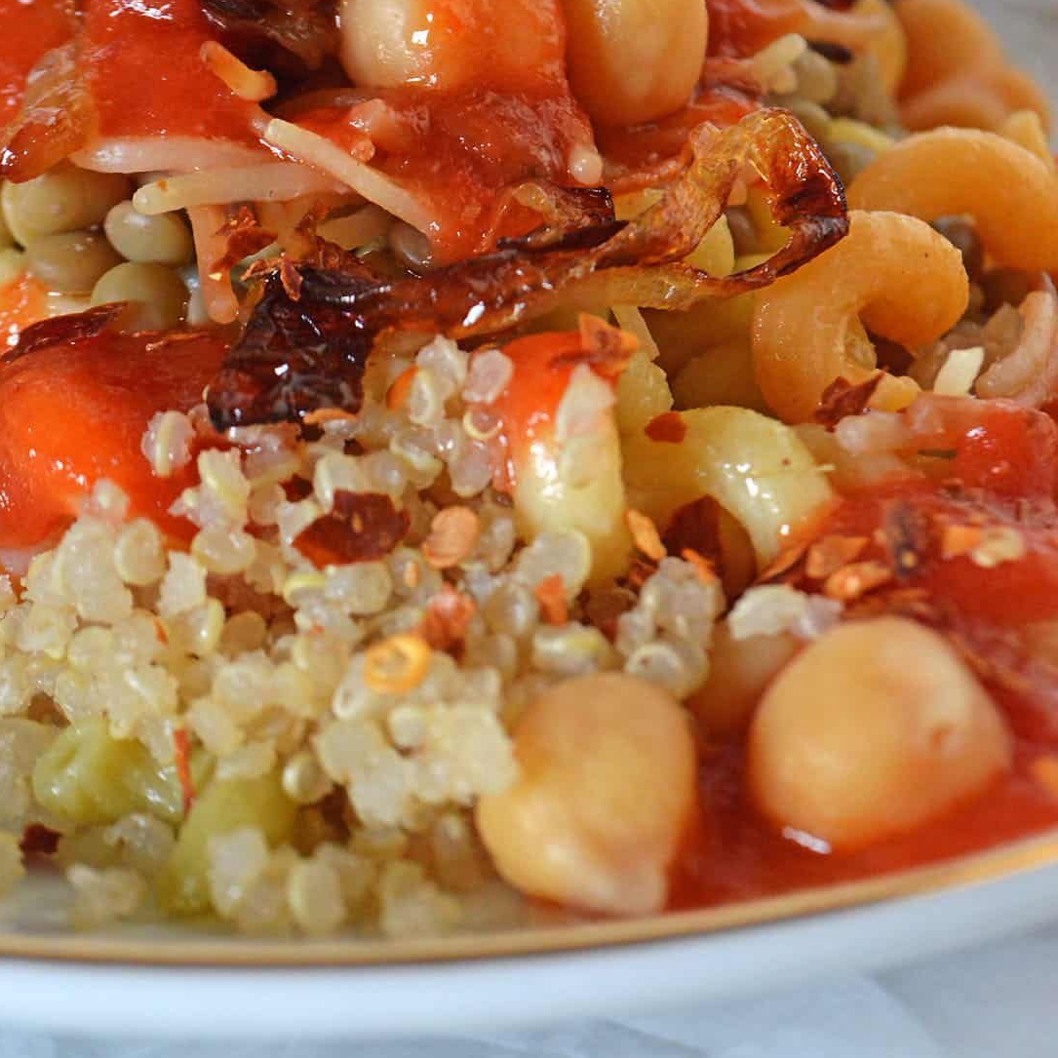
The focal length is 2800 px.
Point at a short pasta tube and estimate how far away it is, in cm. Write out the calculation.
Location: (566, 449)
Endpoints: (534, 333), (599, 576)
Size in the image = √((599 - 534)² + (576 - 333)²) = 252 px
Physical size ≈ 1.2 cm
Distance from the camera = focal length × physical size / size in the image = 2800 × 1.2 / 252 = 13.3 cm
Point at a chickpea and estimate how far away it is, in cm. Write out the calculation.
Location: (874, 735)
Endpoints: (747, 774), (986, 696)
Size in the image = √((986 - 747)² + (774 - 696)²) = 251 px
Physical size ≈ 1.1 cm
Distance from the camera = focal length × physical size / size in the image = 2800 × 1.1 / 251 = 12.3 cm
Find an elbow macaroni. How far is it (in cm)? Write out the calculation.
Location: (854, 300)
Endpoints: (760, 385), (1031, 160)
Size in the image = √((1031 - 760)² + (385 - 160)²) = 352 px
Physical size ≈ 1.8 cm
Distance from the camera = focal length × physical size / size in the image = 2800 × 1.8 / 352 = 14.3 cm
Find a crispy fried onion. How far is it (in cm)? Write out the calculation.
Location: (526, 279)
Endpoints: (214, 385), (837, 179)
Size in the image = √((837 - 214)² + (385 - 179)²) = 656 px
Physical size ≈ 3.2 cm
Distance from the camera = focal length × physical size / size in the image = 2800 × 3.2 / 656 = 13.7 cm
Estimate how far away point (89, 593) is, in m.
0.132
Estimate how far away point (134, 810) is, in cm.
13.3
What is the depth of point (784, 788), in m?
0.124
